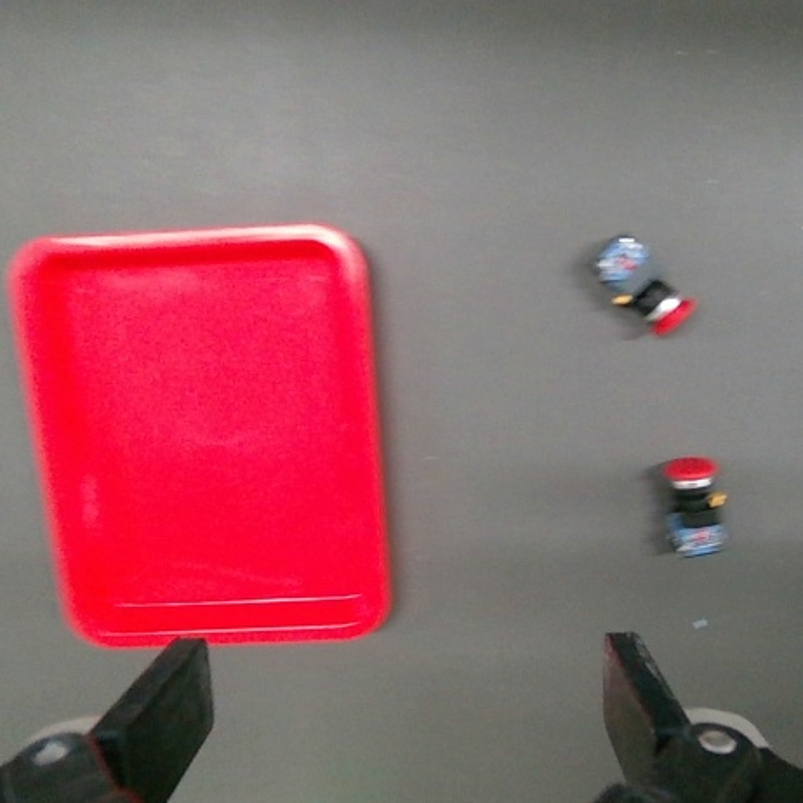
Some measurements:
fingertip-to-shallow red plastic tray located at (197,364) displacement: Left by 19.3 cm / up by 7.8 cm / forward by 37.7 cm
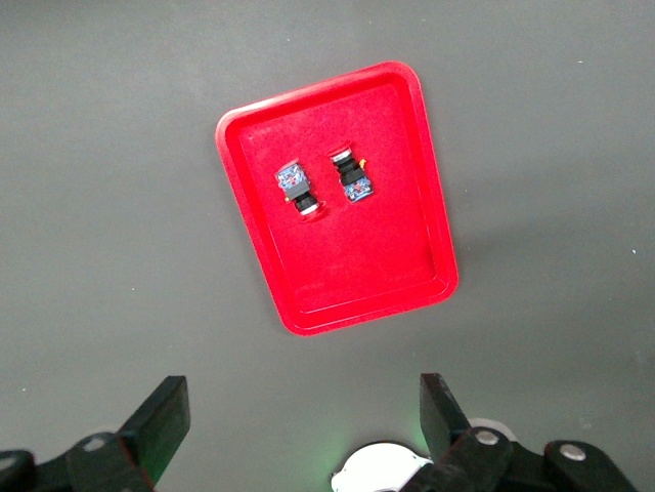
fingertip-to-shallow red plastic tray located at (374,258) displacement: Right by 7.2 cm / up by 1.4 cm / forward by 41.3 cm
